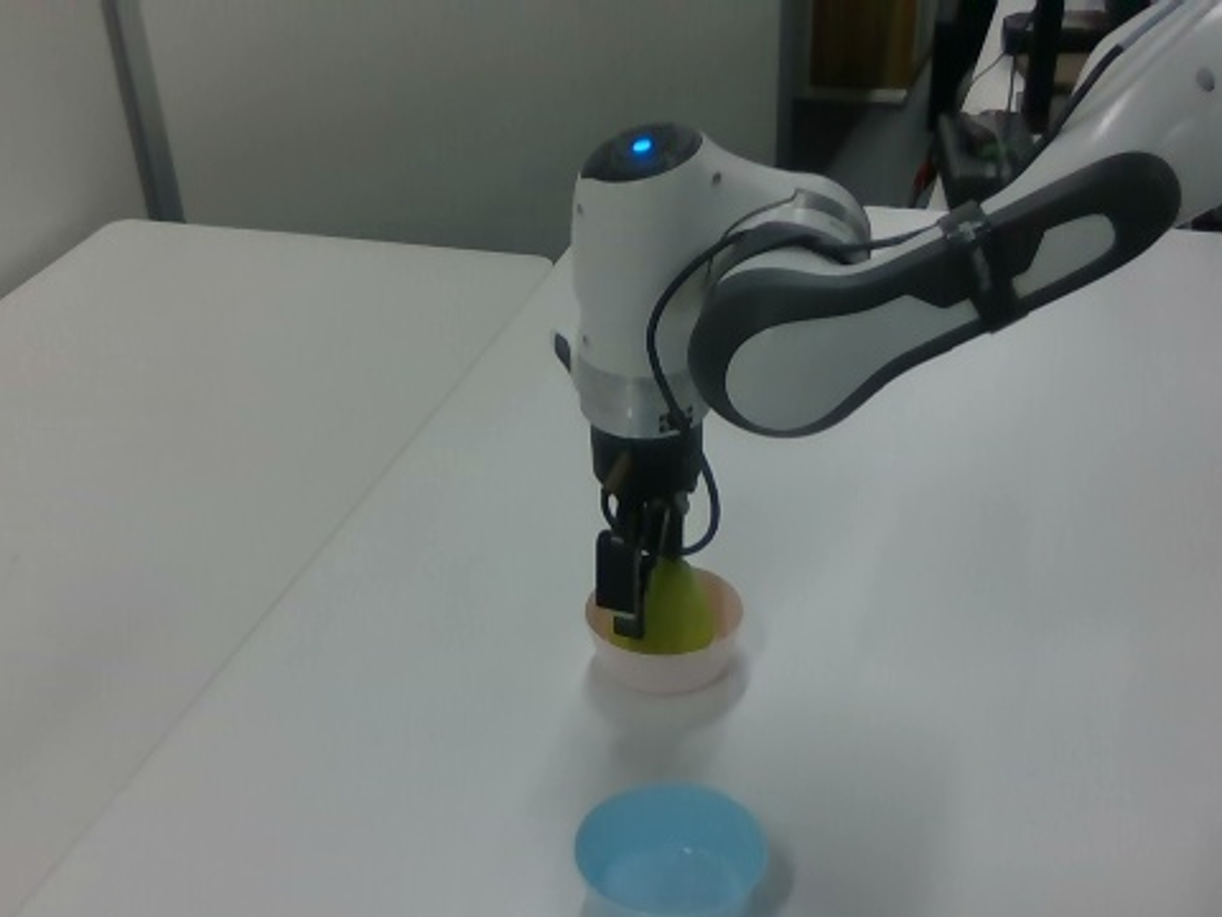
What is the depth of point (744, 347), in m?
0.820
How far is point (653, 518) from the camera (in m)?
1.034
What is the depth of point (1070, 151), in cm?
77.7
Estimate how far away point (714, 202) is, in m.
0.880
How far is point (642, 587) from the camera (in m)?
1.042
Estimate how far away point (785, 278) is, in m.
0.818
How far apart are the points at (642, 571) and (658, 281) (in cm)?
22.1
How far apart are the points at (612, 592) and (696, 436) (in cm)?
12.4
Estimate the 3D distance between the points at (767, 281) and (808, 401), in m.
0.067
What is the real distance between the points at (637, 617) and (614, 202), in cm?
30.4
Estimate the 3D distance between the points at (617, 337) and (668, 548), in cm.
24.6
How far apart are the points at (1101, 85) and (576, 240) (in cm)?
29.1
